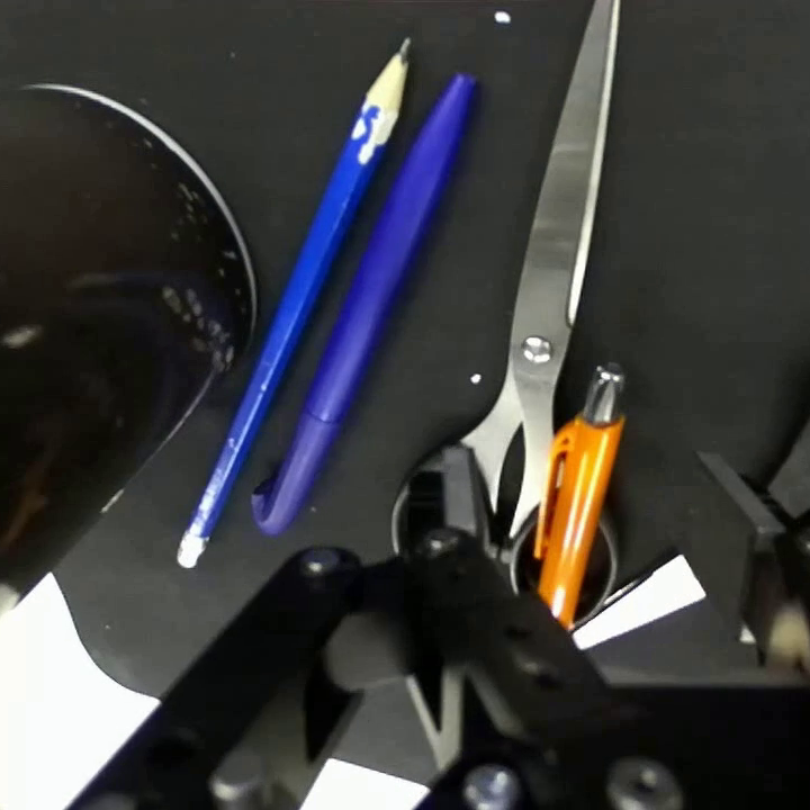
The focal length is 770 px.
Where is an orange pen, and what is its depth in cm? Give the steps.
Position in the image: (581, 511)
Edges: (546, 487), (606, 501)
Size in pixels = sqrt((606 - 546)^2 + (501 - 487)^2) = 62 px
Actual size: about 1.5 cm
Depth = focal length * actual size / size in pixels = 770 * 1.5 / 62 = 18.6 cm
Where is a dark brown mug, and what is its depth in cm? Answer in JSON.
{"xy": [59, 248], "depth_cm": 14.0}
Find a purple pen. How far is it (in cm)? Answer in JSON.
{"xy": [378, 294], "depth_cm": 17.1}
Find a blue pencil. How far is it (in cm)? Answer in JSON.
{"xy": [294, 304], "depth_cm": 18.0}
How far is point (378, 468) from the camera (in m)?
0.21
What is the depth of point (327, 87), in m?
0.15
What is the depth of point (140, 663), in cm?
32.2
